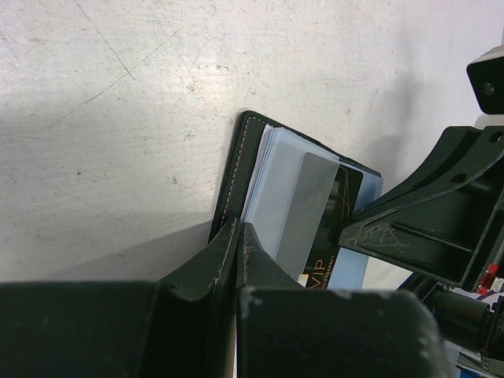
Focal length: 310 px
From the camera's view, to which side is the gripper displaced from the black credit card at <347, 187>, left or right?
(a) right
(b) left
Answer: (b)
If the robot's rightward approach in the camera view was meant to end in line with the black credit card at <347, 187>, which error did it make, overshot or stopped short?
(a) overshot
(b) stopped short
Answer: (b)
